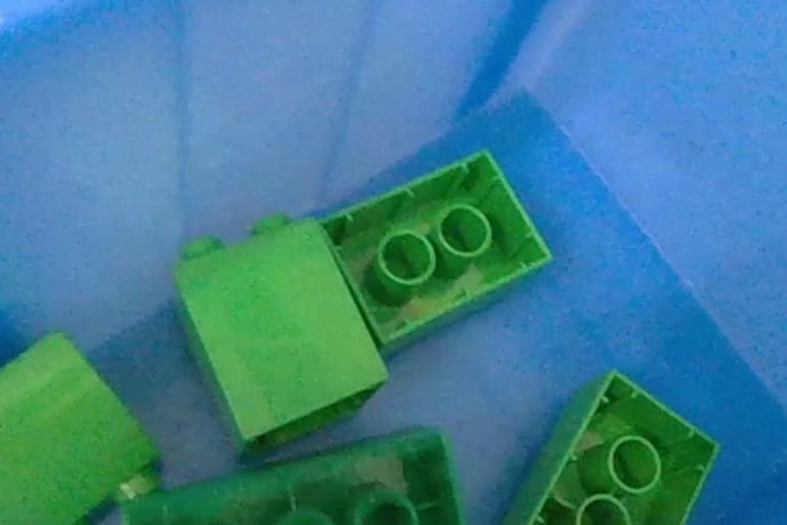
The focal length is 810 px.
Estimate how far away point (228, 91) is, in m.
0.130
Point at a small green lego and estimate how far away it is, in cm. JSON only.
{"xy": [40, 445], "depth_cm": 15.0}
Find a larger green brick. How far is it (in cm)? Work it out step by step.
Position in the image: (284, 344)
Edges: (199, 361), (349, 292)
Size in pixels = sqrt((349 - 199)^2 + (361 - 292)^2) = 165 px
True size ≈ 3.3 cm
Depth = focal length * true size / size in pixels = 810 * 3.3 / 165 = 16.2 cm
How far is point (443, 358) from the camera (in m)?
0.203
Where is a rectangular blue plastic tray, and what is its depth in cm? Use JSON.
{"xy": [765, 75], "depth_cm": 17.1}
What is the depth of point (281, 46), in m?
0.130
